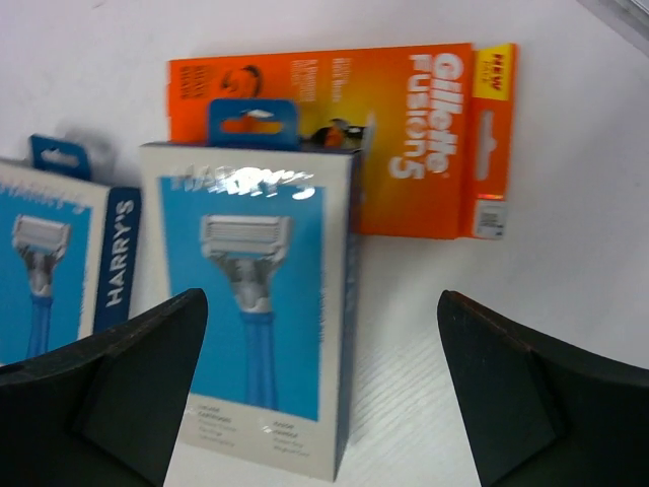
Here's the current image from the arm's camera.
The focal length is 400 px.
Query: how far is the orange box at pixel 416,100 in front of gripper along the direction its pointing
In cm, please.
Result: around 10.6 centimeters
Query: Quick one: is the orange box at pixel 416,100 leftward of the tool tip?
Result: nope
